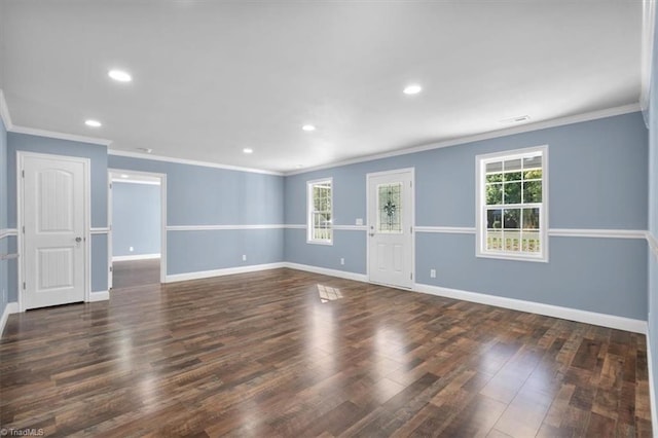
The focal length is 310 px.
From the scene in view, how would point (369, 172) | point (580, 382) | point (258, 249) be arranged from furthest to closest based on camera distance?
point (258, 249) → point (369, 172) → point (580, 382)

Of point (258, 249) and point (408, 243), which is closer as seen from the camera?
point (408, 243)

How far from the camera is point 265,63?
98.4 inches

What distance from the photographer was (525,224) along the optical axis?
4.25 m

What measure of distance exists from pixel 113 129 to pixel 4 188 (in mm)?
1424

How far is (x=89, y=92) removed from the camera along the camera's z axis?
3.05m

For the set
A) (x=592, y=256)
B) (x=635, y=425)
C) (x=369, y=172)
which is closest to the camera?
(x=635, y=425)

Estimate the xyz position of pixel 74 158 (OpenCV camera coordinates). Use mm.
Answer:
(-3819, -903, 4699)

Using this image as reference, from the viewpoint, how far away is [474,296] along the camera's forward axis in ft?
15.4

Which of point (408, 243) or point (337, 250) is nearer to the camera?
point (408, 243)

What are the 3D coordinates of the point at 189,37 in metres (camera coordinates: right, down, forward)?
(-0.95, -1.24, 2.13)

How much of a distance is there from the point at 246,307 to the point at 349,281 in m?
2.51

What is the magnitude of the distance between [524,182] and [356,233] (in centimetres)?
319

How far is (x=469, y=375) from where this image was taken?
2.49 m

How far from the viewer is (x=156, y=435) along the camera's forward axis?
1.78 meters

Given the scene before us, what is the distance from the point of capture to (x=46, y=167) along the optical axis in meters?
4.48

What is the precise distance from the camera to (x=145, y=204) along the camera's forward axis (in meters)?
10.4

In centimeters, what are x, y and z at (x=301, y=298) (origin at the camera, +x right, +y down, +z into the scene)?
(-43, 126, 493)

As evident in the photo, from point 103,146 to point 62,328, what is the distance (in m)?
2.83

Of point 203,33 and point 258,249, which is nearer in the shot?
point 203,33

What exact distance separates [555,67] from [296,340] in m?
3.39

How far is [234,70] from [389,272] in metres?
4.36

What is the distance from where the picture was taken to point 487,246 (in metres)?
4.64
